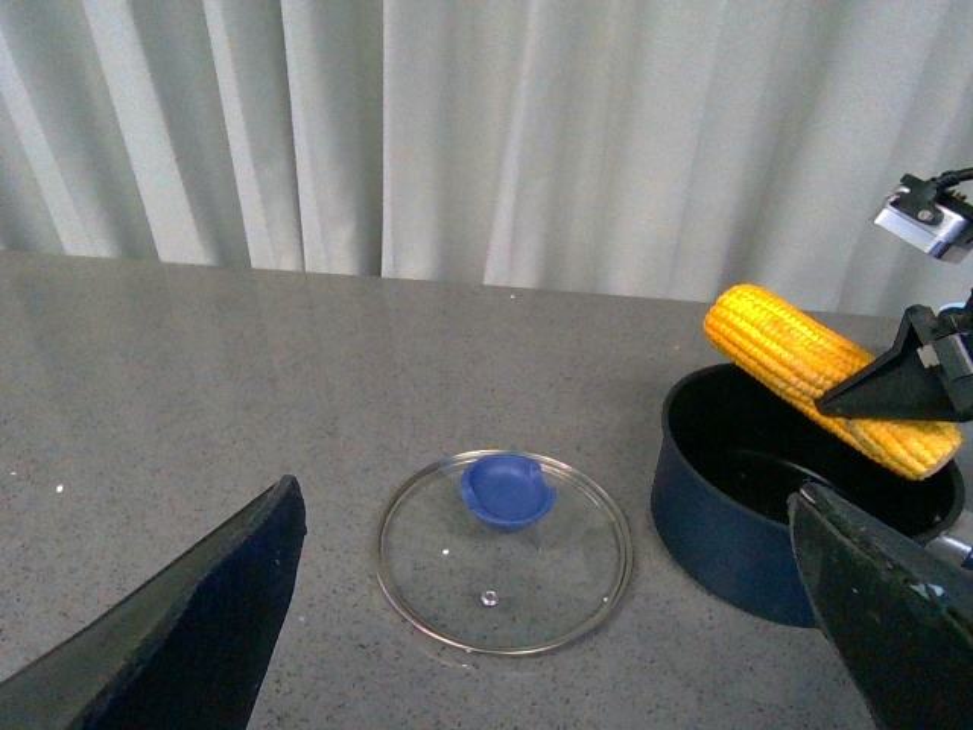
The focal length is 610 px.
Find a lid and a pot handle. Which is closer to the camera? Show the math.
Lid: at (522, 584), depth ≈ 37.5 cm
Pot handle: at (953, 546), depth ≈ 32.2 cm
Comparison: 32.2 < 37.5
Closer: pot handle
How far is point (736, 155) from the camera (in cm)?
62.8
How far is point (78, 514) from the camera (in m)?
0.421
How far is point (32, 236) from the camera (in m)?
0.811
